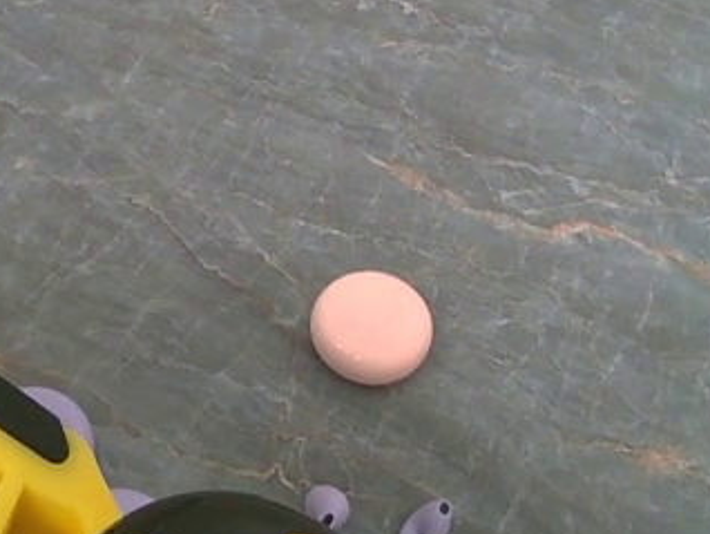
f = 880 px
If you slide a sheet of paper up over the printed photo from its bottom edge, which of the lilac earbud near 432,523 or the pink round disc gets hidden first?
The lilac earbud
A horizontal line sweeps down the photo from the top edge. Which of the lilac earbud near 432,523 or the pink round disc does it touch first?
The pink round disc
